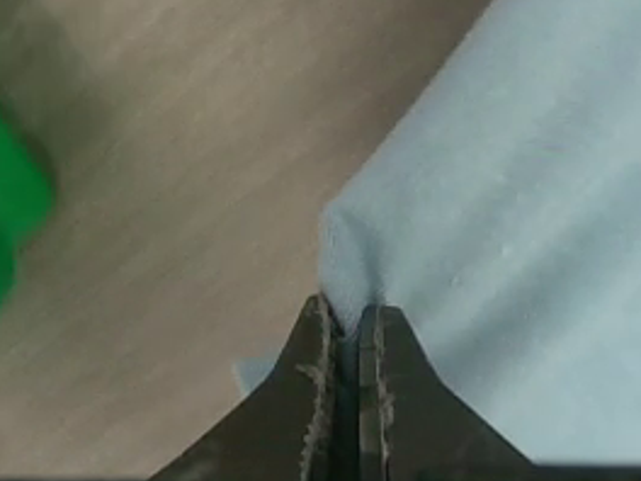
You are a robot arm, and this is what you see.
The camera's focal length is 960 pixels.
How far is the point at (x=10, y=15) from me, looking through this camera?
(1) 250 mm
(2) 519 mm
1
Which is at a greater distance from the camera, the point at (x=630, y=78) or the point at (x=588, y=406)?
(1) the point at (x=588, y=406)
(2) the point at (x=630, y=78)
1
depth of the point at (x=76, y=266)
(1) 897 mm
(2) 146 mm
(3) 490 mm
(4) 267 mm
4
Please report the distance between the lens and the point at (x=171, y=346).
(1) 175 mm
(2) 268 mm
2
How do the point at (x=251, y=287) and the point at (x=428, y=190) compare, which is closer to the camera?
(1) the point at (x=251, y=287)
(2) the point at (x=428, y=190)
2
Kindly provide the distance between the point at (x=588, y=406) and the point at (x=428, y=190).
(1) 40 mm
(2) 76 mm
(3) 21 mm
2
